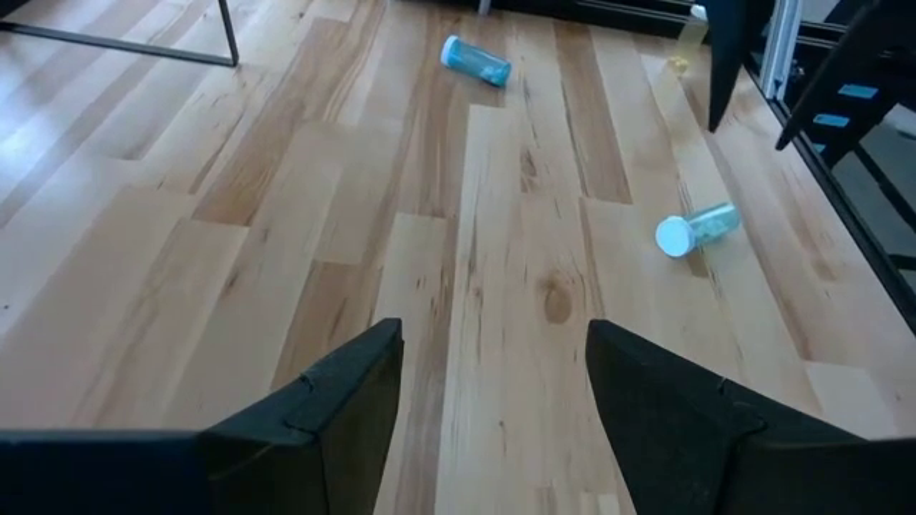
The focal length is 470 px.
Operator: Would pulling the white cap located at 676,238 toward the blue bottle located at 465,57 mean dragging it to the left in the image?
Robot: Yes
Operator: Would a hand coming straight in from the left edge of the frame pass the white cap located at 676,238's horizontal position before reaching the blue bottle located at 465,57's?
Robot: No
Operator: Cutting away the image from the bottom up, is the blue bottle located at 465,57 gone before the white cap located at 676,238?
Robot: No
